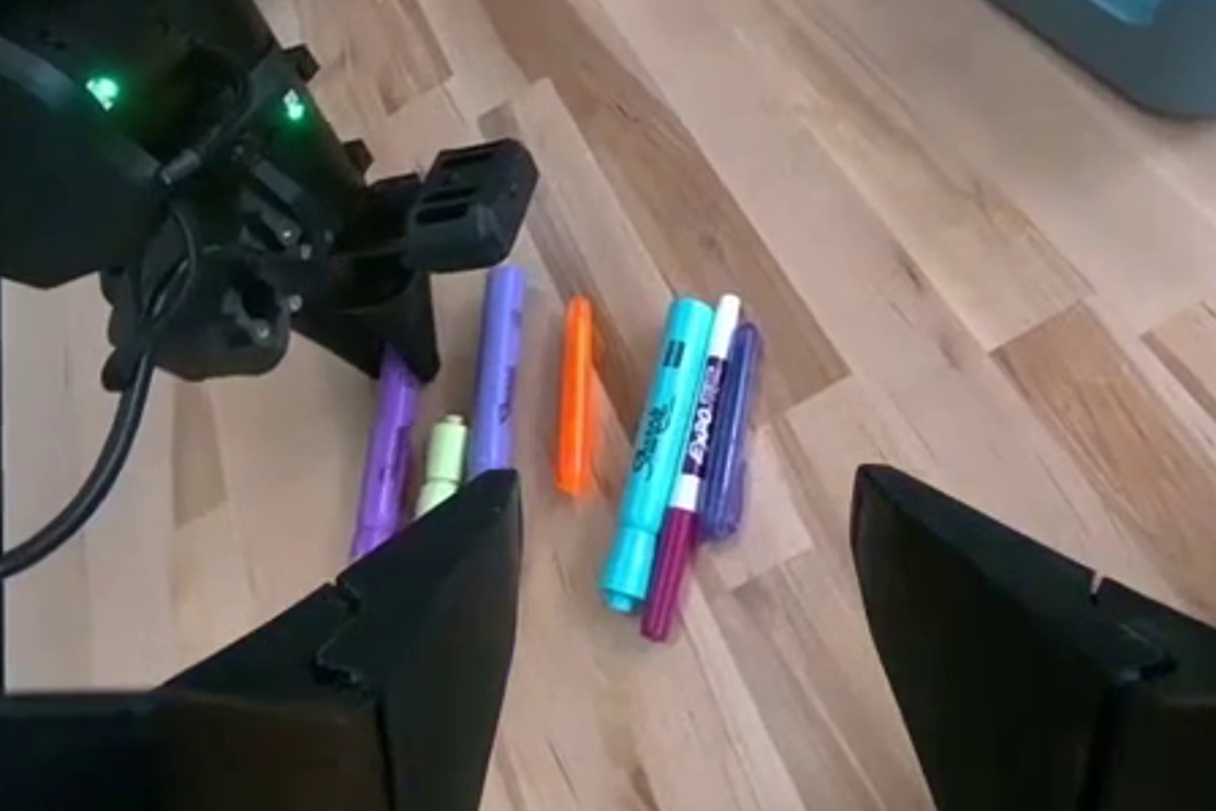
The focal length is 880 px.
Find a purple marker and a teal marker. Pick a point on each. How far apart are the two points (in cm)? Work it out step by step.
Purple marker: pixel (394, 413), depth ≈ 37.7 cm
Teal marker: pixel (666, 419), depth ≈ 33.2 cm
Offset across the image ≈ 11.4 cm
Depth offset = 37.7 - 33.2 = 4.5 cm
Total distance = sqrt(offset across the image^2 + depth offset^2) = sqrt(11.4^2 + 4.5^2) = 12.3 cm
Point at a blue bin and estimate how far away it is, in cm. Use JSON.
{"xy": [1203, 12], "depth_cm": 27.0}
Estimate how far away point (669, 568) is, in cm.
31.3
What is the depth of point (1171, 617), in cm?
6.7
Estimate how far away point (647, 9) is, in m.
0.457
